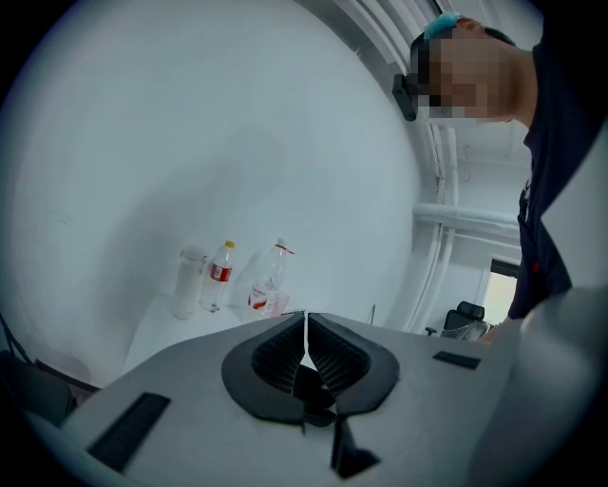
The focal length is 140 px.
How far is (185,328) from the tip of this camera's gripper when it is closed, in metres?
0.41

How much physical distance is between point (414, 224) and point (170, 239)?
2.35 meters

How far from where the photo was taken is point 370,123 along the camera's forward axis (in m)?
0.79

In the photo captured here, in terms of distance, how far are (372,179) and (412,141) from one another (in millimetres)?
1384

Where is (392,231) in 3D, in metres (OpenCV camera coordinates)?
(0.821, -0.111, 1.213)

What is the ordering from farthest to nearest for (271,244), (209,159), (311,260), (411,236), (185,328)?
(411,236) → (311,260) → (271,244) → (209,159) → (185,328)

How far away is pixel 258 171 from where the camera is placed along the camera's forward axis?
18.00 inches

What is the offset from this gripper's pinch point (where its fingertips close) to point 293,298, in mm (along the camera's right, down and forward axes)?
(-62, 203, 537)

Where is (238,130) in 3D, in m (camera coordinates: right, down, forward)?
(-0.220, -0.378, 0.383)

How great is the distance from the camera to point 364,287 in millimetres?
1050

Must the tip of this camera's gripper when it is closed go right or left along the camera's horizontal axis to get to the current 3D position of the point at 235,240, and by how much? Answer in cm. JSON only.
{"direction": "left", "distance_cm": 24.1}

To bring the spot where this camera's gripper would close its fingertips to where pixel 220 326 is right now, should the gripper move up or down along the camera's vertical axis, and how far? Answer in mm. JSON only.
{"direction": "down", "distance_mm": 199}

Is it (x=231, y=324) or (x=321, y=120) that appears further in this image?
(x=321, y=120)

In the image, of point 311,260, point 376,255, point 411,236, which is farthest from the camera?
point 411,236

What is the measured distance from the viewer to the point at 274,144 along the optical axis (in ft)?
1.53

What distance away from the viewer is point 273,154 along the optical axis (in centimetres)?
47.3

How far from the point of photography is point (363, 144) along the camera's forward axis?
0.77m

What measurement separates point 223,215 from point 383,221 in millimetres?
1091

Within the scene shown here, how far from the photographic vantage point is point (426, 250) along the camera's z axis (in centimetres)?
164.7

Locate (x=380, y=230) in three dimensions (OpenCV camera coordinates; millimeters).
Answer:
(594, -101, 1046)

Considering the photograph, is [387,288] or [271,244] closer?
[271,244]

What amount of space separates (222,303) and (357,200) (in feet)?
2.79

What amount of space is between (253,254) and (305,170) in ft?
1.31

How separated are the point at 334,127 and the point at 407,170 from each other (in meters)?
1.19

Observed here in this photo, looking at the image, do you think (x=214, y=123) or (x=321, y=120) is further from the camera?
(x=321, y=120)

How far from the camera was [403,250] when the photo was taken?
151.7cm

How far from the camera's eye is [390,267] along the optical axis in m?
1.33
